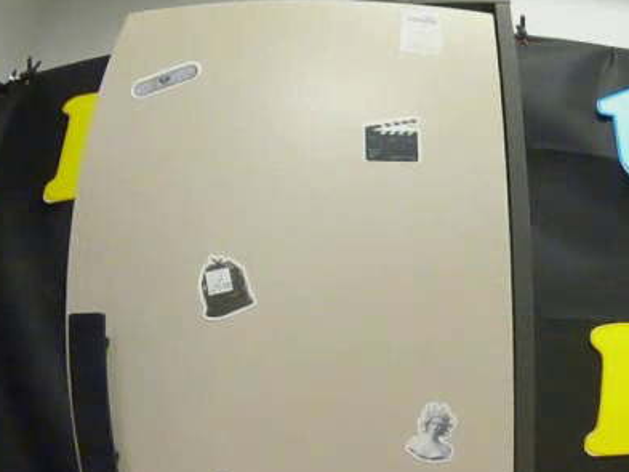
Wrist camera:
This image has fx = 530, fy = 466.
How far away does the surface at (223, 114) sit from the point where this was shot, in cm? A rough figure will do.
about 34 centimeters
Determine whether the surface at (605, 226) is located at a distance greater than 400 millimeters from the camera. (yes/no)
yes
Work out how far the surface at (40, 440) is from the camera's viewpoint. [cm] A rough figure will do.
about 83 centimeters
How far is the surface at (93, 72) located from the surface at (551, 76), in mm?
about 950 millimeters
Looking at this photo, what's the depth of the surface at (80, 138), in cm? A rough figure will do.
about 96 centimeters
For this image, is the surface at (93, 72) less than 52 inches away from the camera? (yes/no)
yes
